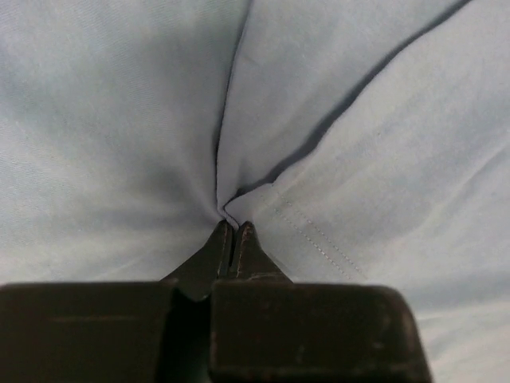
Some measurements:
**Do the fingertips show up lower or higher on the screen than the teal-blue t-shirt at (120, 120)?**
lower

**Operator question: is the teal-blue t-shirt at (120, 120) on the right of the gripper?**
nope

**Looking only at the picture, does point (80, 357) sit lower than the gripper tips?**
yep

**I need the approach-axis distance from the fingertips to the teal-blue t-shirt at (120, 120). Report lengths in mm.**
approx. 16 millimetres

